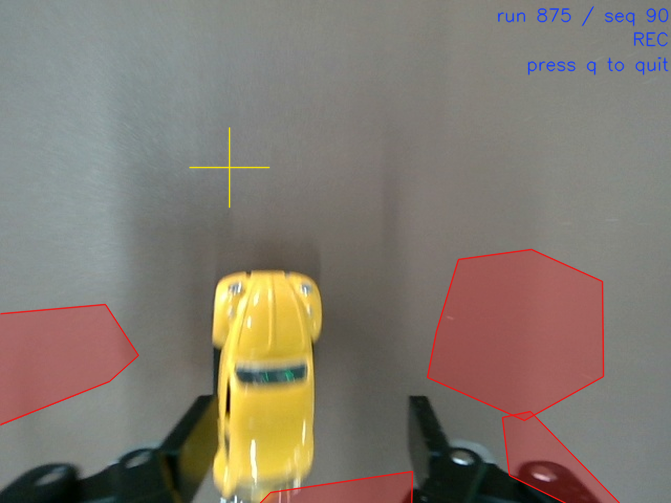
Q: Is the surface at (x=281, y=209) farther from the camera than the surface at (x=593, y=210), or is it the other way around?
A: surface at (x=593, y=210)
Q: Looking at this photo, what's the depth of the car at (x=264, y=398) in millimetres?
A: 147
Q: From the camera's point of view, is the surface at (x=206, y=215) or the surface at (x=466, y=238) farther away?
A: surface at (x=466, y=238)
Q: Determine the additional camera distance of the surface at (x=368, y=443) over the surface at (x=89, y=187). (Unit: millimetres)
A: 53
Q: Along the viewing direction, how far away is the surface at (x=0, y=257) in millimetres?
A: 156
